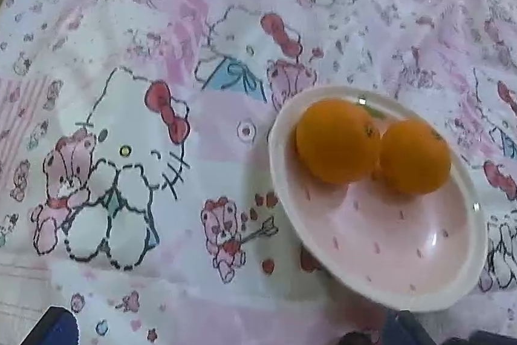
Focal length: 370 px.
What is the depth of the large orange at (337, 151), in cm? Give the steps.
True size ~ 6.0 cm
Edges: (337, 98), (337, 184)
Size in the image = 184 - 98 = 86 px
Distance = focal length * true size / size in the image = 370 * 6.0 / 86 = 25.8 cm
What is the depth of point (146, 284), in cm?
19.8
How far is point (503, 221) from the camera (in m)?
0.284
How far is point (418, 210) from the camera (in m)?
0.282
